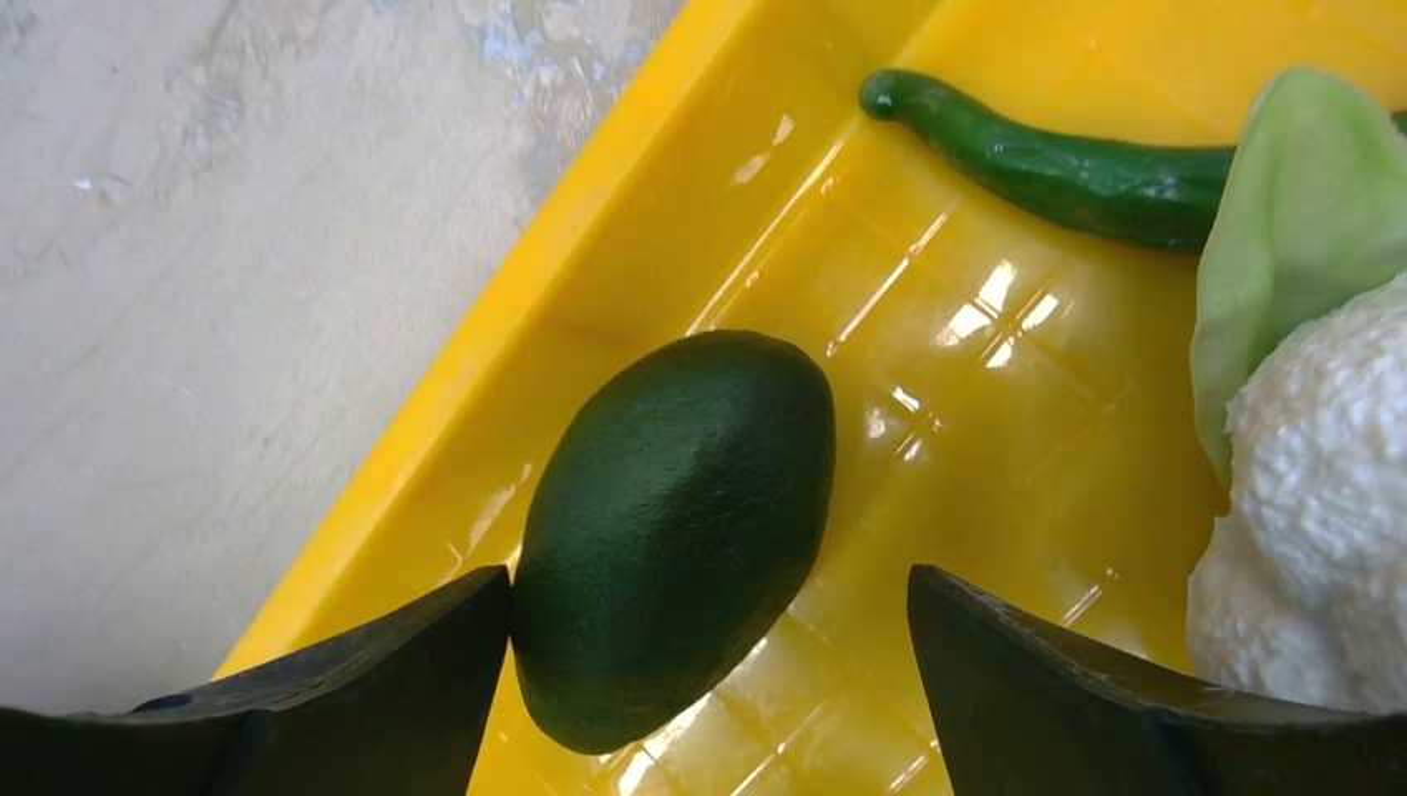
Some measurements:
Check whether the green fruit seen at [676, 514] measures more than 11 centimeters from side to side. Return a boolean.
false
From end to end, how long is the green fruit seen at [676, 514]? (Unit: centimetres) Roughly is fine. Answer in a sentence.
In the real world, the longest dimension of the green fruit seen at [676, 514] is about 9 centimeters.
